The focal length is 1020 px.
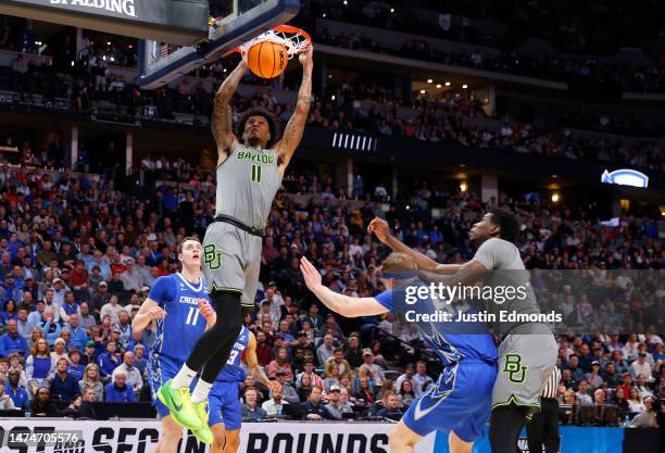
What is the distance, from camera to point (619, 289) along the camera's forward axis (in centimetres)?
3014

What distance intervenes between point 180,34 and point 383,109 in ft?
96.6

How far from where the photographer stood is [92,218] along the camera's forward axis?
2358 cm

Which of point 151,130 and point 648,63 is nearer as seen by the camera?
point 151,130

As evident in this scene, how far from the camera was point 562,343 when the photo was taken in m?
23.9

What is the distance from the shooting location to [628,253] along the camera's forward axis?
116 feet

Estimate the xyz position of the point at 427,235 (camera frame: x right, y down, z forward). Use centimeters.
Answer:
(292, 27, 3133)

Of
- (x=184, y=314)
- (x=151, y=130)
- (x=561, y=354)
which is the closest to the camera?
(x=184, y=314)

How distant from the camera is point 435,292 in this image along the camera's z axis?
837 centimetres

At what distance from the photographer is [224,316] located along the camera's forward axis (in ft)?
24.8

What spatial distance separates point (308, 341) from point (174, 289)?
31.0ft

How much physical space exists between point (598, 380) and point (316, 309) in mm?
6160

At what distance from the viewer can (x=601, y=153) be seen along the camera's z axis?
1672 inches

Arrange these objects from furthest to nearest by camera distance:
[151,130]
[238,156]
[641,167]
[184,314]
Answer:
1. [641,167]
2. [151,130]
3. [184,314]
4. [238,156]

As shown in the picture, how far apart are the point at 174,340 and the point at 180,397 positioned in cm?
216

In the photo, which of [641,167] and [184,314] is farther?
[641,167]

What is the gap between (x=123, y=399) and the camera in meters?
15.3

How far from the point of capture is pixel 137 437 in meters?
13.0

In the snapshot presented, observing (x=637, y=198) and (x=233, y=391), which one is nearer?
(x=233, y=391)

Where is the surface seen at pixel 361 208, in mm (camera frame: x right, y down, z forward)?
(932, -598, 32969)

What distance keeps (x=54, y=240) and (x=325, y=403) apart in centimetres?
817

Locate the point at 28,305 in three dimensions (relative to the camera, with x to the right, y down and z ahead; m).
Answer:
(-5.39, 1.41, 18.09)

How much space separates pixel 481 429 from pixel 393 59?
109 ft
